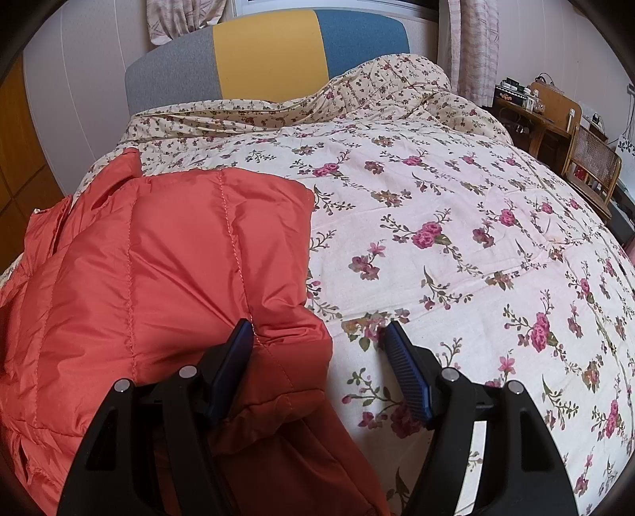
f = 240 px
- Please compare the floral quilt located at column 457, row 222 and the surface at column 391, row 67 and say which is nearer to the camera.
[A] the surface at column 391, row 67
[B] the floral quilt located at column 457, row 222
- B
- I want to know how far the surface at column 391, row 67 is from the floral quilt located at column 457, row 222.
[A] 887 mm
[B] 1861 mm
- A
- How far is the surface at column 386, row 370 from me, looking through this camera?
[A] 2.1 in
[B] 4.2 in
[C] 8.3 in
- B
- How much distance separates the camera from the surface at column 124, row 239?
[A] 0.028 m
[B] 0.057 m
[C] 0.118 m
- C
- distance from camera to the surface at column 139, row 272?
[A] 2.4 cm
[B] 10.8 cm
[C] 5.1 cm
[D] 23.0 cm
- B
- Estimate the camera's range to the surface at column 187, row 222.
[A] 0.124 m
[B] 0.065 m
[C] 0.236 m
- A
